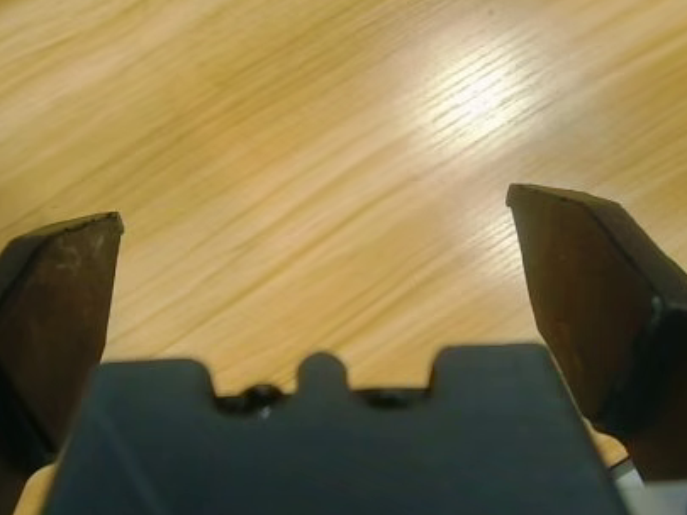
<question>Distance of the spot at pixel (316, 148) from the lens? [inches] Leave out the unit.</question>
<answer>9.7</answer>
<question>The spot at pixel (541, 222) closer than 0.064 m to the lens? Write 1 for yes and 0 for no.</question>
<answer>0</answer>
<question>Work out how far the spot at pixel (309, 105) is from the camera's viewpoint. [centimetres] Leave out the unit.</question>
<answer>24.1</answer>
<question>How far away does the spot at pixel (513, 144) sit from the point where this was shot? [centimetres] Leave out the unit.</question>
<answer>25.9</answer>
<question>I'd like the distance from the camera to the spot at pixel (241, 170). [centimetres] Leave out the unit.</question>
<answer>24.2</answer>
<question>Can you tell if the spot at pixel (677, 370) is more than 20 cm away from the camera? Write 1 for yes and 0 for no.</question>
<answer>0</answer>
